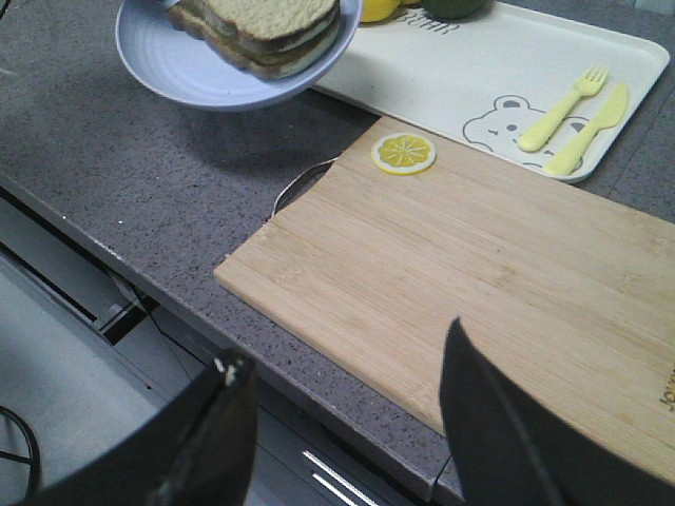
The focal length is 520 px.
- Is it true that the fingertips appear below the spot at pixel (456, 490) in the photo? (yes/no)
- No
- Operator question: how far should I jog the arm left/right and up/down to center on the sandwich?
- Left: 58 mm, up: 75 mm
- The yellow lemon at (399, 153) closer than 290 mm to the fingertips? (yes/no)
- No
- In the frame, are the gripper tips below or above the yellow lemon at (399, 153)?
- Below
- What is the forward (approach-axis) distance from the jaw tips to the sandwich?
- About 372 mm
